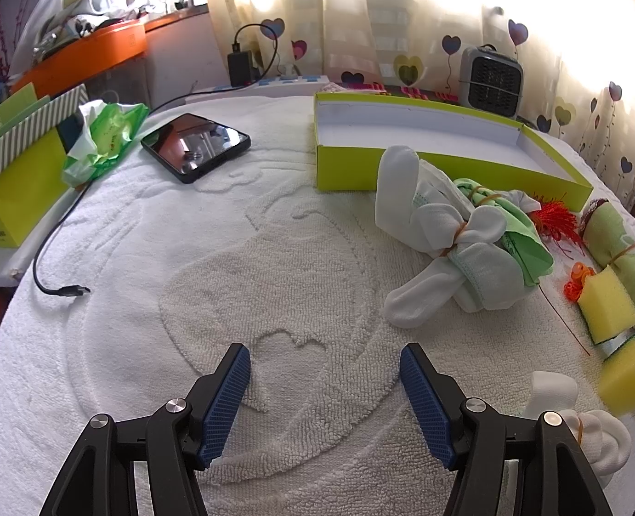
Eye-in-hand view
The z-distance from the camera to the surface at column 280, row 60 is 44.6 cm.
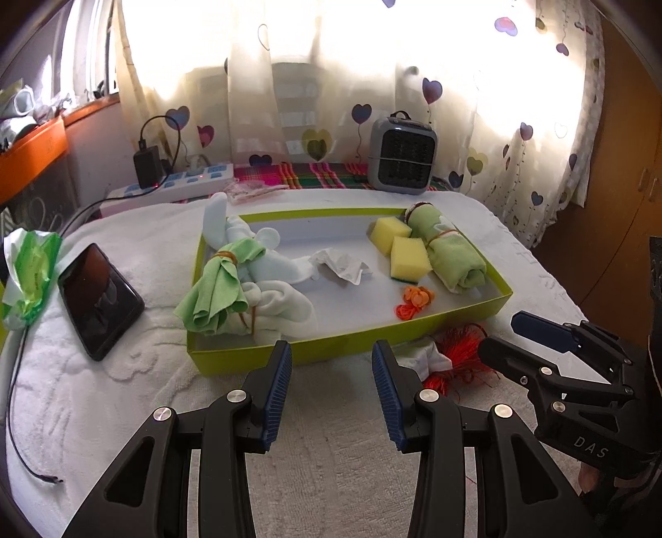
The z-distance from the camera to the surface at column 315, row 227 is 26.6 cm.
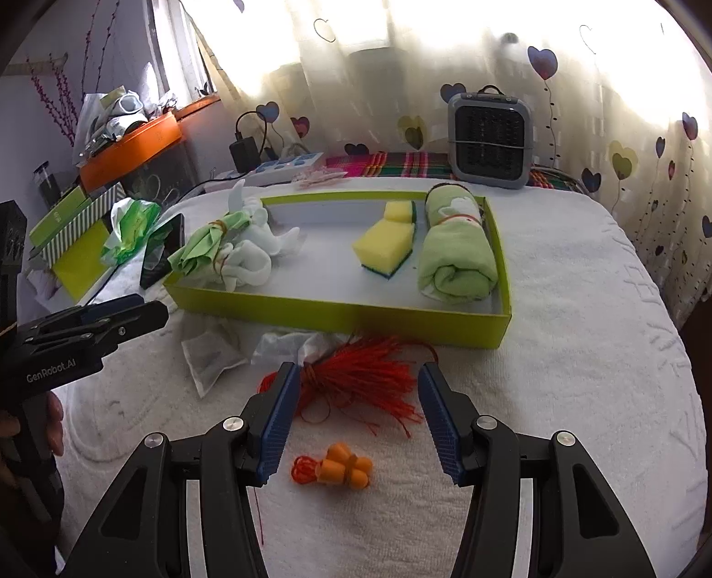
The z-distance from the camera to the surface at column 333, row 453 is 12.1 cm.
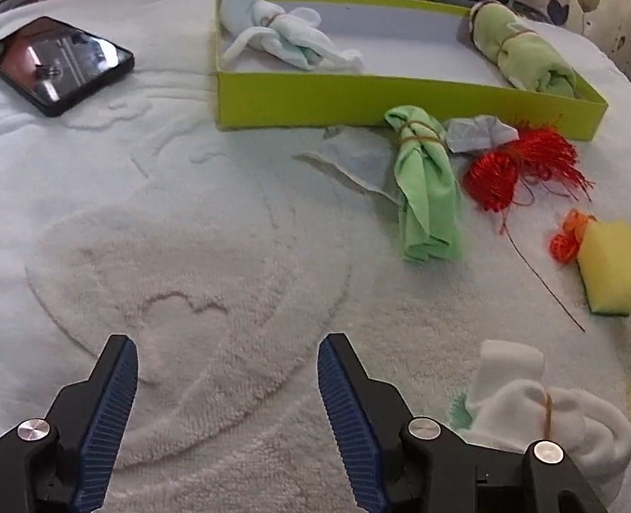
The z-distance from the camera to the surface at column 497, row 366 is 13.7 cm.
